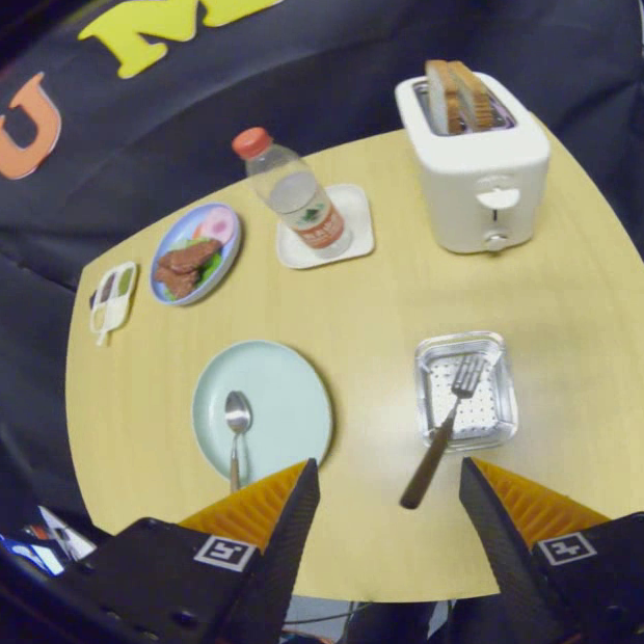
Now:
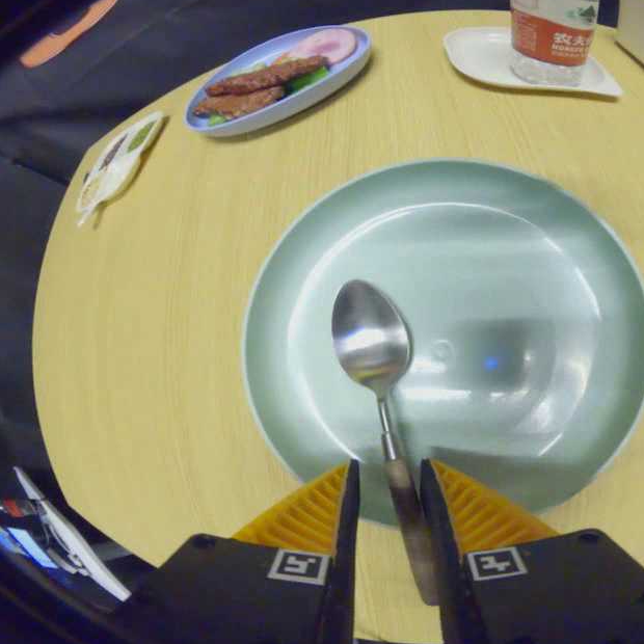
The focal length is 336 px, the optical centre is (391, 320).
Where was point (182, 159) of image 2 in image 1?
[155, 313]
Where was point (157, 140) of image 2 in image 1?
[136, 289]
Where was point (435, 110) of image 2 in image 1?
[267, 290]
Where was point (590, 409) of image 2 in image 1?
[318, 444]
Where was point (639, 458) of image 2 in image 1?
[356, 471]
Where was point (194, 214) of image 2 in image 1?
[168, 350]
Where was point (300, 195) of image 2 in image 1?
[212, 347]
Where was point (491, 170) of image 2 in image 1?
[270, 342]
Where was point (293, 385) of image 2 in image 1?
[214, 433]
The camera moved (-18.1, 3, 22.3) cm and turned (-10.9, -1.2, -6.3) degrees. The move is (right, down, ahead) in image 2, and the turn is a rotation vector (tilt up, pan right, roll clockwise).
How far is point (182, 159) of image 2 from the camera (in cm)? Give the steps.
Same point in image 1: (155, 313)
Lens distortion: too large to triangulate
Depth by eye ≈ 24.8 cm
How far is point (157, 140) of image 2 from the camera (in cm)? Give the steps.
Same point in image 1: (136, 289)
Lens distortion: too large to triangulate
Depth by eye ≈ 27.6 cm
